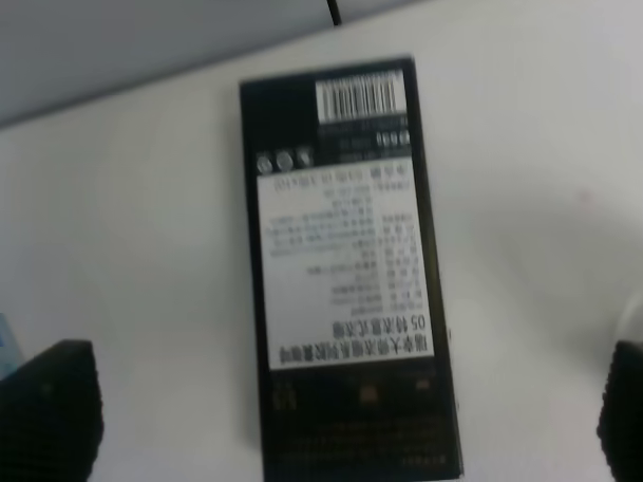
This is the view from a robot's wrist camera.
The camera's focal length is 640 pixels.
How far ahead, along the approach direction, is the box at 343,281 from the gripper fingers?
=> Close to 94 millimetres.
